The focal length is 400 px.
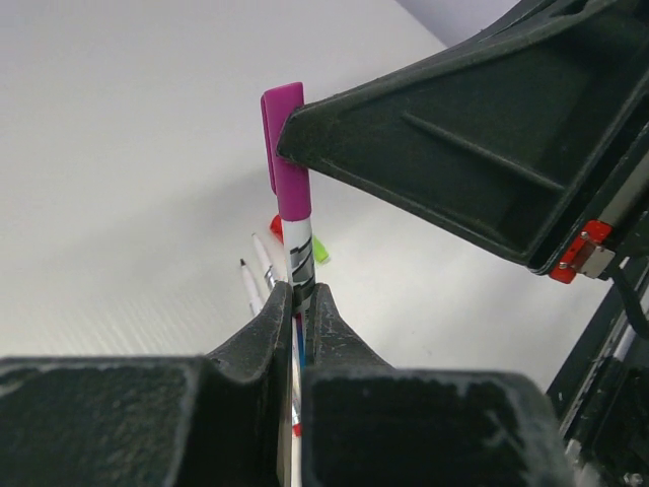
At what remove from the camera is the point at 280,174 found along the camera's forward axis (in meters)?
0.125

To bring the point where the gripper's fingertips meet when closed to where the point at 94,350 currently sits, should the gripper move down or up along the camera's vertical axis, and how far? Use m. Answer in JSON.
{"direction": "down", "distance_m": 0.048}

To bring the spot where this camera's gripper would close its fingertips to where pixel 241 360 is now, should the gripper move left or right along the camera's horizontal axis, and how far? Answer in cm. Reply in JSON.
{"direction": "left", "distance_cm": 1.8}

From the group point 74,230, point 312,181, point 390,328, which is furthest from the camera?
point 312,181

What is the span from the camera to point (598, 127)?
0.103 meters

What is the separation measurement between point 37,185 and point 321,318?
29.0 centimetres

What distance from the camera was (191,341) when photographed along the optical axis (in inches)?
10.71

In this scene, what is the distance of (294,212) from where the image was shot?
13.0 centimetres

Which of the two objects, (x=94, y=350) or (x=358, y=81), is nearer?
(x=94, y=350)

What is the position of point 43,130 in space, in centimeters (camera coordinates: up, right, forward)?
(9.4, -22.8, 31.9)

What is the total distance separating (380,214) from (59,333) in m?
0.276

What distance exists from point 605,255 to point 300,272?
0.091m

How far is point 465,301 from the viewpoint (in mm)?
366

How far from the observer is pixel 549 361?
361 mm

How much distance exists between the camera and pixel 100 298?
10.55 inches

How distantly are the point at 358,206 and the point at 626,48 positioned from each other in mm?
289

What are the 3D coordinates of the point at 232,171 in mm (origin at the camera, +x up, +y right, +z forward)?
(67, -82, 357)

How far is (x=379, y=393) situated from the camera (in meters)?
0.033

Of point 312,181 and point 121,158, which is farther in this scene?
point 312,181

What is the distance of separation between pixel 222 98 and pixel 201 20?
0.128 metres

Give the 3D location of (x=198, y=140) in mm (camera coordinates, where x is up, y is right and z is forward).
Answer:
(97, -115, 363)

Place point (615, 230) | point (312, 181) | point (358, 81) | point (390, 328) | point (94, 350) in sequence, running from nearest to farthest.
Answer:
1. point (615, 230)
2. point (94, 350)
3. point (390, 328)
4. point (312, 181)
5. point (358, 81)

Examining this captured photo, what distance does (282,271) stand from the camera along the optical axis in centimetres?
32.2

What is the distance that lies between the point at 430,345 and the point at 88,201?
0.966 ft

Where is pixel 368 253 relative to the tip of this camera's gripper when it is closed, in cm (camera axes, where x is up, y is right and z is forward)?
(1.3, 4.0, 21.0)

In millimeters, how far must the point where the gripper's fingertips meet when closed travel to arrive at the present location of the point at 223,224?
200

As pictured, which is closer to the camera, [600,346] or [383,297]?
[383,297]
